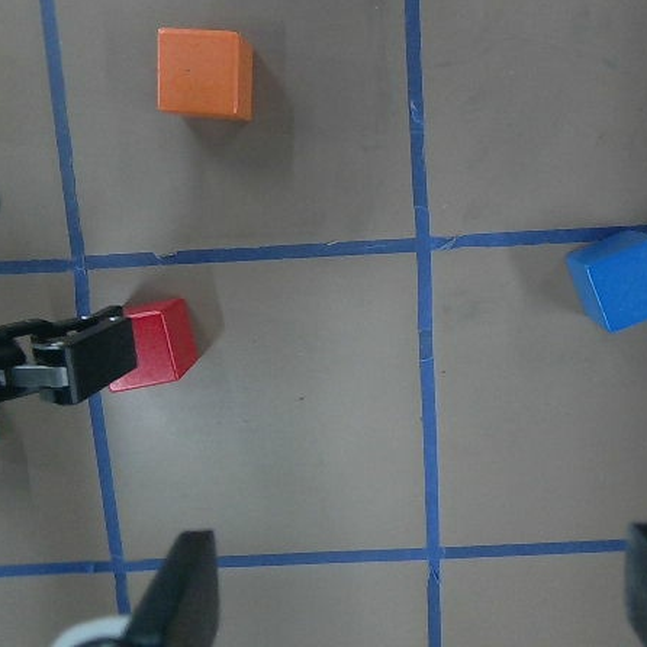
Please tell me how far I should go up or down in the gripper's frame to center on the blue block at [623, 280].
40 millimeters up
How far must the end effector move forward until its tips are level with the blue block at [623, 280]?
Roughly 270 millimeters
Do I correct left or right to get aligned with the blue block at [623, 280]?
Right
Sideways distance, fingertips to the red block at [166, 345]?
143 millimeters left
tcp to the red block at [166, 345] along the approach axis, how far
Roughly 277 millimeters
